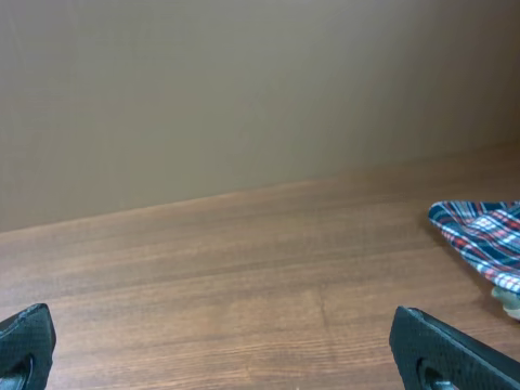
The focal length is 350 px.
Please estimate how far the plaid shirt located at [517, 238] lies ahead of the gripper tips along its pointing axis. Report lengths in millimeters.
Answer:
247 mm
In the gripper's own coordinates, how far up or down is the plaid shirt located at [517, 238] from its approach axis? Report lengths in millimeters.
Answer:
down 126 mm
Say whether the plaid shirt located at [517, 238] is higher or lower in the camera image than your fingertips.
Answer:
higher
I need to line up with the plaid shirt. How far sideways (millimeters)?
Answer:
right 303 mm
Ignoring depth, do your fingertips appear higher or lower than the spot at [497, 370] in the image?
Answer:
higher
